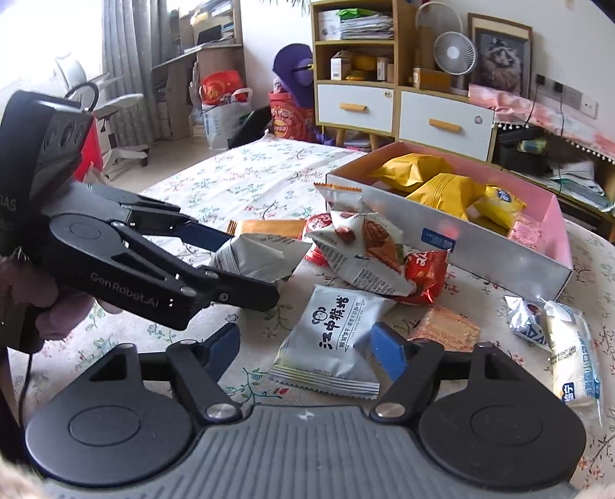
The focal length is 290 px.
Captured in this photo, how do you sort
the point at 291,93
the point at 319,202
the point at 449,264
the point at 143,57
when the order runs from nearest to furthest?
the point at 449,264 < the point at 319,202 < the point at 291,93 < the point at 143,57

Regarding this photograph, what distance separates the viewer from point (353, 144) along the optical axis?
1223mm

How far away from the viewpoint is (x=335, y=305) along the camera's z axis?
0.18 metres

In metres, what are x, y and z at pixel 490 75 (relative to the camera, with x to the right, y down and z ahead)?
(0.767, -0.770, 0.811)

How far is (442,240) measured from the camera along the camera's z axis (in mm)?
228

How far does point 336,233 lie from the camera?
0.19 meters

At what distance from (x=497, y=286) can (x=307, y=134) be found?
137.2cm

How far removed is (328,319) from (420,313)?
2.80 inches

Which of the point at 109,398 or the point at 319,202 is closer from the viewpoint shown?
the point at 109,398

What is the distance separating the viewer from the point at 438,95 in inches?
32.20

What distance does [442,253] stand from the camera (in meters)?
0.20

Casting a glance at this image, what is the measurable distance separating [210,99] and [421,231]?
1.69 metres

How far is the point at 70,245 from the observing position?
8.6 cm

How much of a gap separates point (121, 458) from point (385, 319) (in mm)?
182

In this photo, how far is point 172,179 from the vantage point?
1.462ft

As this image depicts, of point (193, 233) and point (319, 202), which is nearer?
point (193, 233)

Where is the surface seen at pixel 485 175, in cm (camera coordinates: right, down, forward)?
(24.9, -11.8, 32.8)

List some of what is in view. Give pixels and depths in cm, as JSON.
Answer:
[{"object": "open box", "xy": [499, 250], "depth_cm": 19.4}, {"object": "panda-print packet", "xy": [330, 338], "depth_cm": 16.0}]
